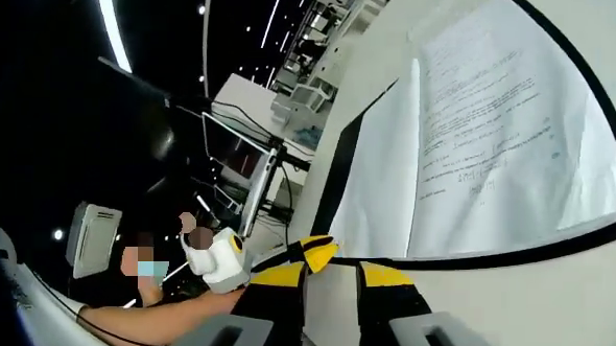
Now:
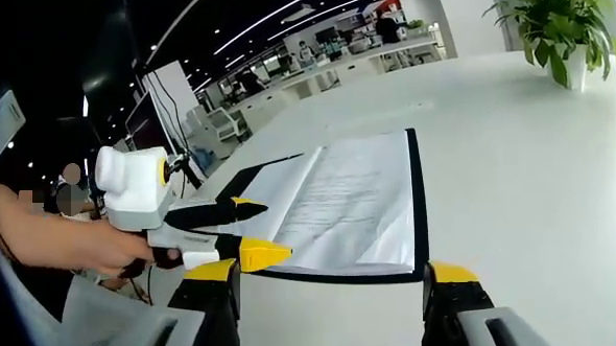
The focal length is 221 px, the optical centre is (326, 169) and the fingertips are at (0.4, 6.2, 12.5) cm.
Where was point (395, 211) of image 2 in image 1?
[577, 106]
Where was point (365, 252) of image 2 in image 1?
[568, 201]
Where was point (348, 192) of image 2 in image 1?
[489, 100]
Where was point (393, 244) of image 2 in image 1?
[601, 175]
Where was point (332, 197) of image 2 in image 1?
[470, 115]
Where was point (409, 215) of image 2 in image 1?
[597, 109]
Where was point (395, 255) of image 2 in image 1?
[609, 196]
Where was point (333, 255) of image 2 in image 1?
[516, 219]
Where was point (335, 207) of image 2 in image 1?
[483, 130]
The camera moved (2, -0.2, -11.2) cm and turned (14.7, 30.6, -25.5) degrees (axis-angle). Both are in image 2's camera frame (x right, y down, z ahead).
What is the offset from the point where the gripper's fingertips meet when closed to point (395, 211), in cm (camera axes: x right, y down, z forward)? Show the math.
In image 1: (577, 106)
Lens distortion: too large to triangulate
Depth by eye ≈ 24.3 cm
Right of the camera ≈ 7.9 cm
Down from the camera ≈ 4.8 cm
Offset = (right, down, depth) - fingertips = (7.9, 4.8, 24.3) - (0.4, 6.2, 12.5) = (7.5, -1.4, 11.8) cm
Between the fingers? no
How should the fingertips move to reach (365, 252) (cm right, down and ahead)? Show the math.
In image 1: (568, 201)
Lens distortion: too large to triangulate
Depth by eye ≈ 21.1 cm
Right of the camera ≈ 4.0 cm
Down from the camera ≈ 8.4 cm
Offset = (right, down, depth) - fingertips = (4.0, 8.4, 21.1) - (0.4, 6.2, 12.5) = (3.6, 2.2, 8.6) cm
Between the fingers? no
